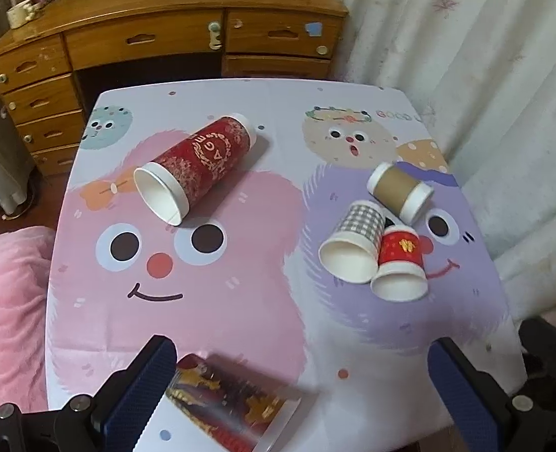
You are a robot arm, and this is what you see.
the spot at column 318, row 269 depth (from camera): 40.4 centimetres
checked cup position in the image: column 354, row 240
d_depth(the spot at column 222, row 133, the spot at column 339, row 423): 10.9 centimetres
depth of the small red cup: 35.1 centimetres
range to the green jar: green jar not found
the cartoon-print table at pixel column 261, row 319 → the spot at column 297, row 250 length: 10.7 centimetres
true distance the tall red cup at pixel column 195, row 162 to the spot at column 175, row 138: 15.7 centimetres
